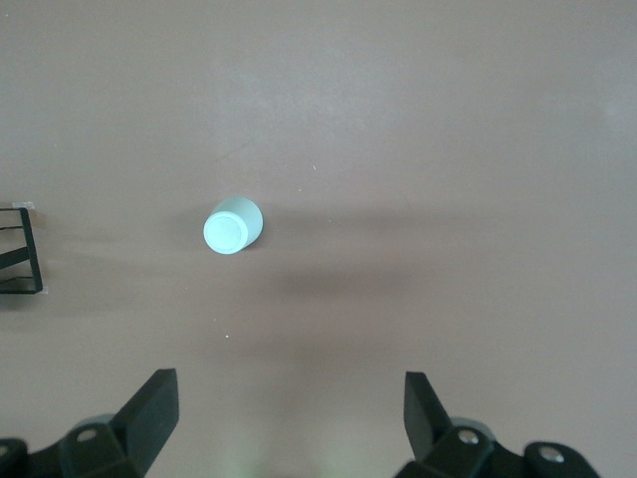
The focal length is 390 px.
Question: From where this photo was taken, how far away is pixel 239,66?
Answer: 20.5 inches

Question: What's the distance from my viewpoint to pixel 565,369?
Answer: 24.7 inches

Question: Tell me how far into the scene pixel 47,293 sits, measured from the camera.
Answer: 23.5 inches

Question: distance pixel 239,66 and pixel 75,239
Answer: 14.0 inches

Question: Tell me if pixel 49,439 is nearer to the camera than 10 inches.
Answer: nope

